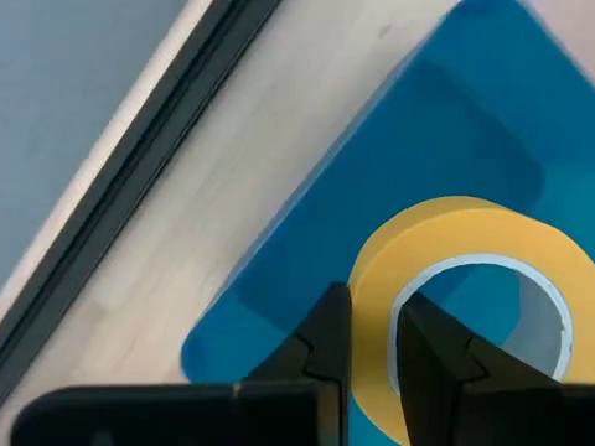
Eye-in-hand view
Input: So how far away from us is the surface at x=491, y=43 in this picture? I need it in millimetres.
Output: 168 millimetres.
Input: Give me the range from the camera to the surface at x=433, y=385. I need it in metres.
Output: 0.069 metres.
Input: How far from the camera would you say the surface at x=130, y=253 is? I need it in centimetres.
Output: 21.6 centimetres.
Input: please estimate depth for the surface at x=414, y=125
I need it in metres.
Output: 0.203 metres.
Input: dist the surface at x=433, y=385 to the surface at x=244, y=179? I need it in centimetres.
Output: 15.6 centimetres.
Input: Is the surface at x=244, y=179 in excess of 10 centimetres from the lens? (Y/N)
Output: Y.
